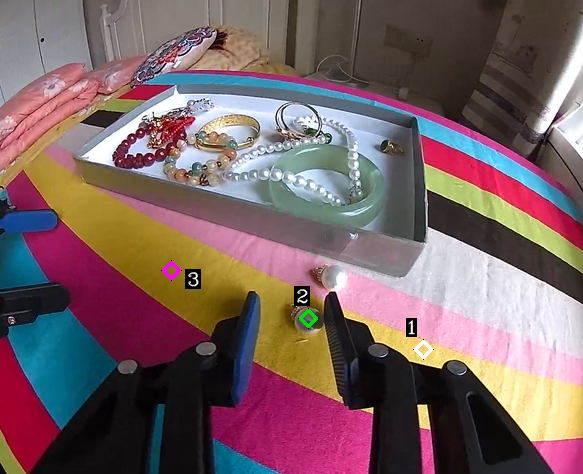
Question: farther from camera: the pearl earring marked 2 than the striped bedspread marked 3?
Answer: no

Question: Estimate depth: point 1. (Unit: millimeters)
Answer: 115 millimetres

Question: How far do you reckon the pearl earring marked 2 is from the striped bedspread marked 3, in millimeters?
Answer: 83 millimetres

